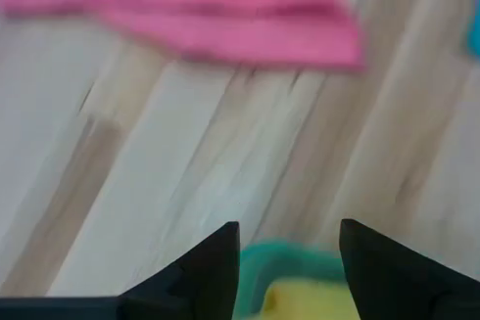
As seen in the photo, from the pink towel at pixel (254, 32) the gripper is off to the right.
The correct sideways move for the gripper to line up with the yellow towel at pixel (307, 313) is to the right.
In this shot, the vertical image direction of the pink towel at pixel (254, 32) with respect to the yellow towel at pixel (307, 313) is up.
